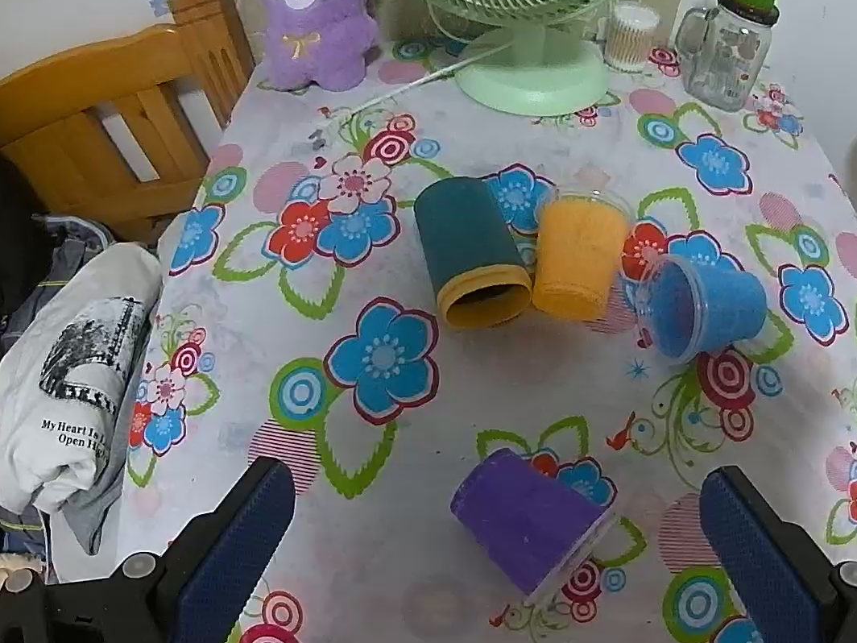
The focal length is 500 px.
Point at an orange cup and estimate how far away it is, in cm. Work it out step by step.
Position in the image: (580, 226)
Opposite edges: (536, 251), (619, 258)
Apparent span = sqrt((619 - 536)^2 + (258 - 251)^2) = 83 px
True span ≈ 5.9 cm
Distance = focal length * true span / apparent span = 500 * 5.9 / 83 = 35.5 cm
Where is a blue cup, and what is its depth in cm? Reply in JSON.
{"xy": [728, 316], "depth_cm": 31.5}
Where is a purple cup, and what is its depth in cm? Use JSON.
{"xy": [531, 524], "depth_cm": 24.7}
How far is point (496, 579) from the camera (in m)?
0.286
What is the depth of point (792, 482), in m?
0.312
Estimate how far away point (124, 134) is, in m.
0.599
